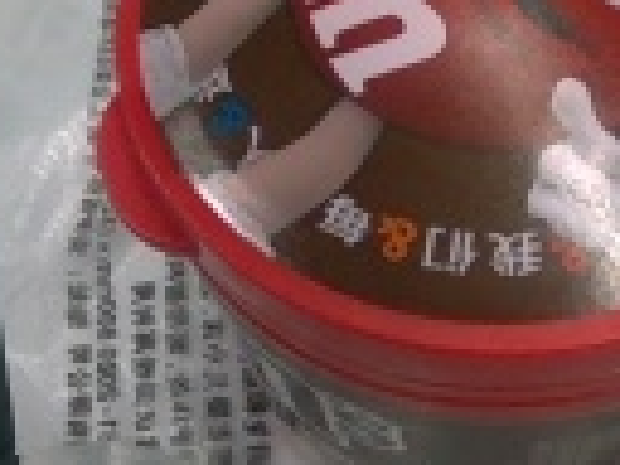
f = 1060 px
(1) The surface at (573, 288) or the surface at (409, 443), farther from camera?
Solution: surface at (409, 443)
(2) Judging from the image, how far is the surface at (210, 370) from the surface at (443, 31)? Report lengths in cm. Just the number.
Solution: 8.1
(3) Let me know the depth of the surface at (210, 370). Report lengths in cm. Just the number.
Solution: 15.1
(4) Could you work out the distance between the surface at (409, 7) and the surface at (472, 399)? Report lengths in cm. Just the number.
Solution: 3.1
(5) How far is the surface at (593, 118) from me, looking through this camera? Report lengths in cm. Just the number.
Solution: 7.7
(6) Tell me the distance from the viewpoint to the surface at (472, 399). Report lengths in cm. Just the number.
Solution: 8.1
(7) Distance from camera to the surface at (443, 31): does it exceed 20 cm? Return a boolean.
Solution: false
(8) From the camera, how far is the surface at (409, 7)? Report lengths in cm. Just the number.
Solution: 8.3
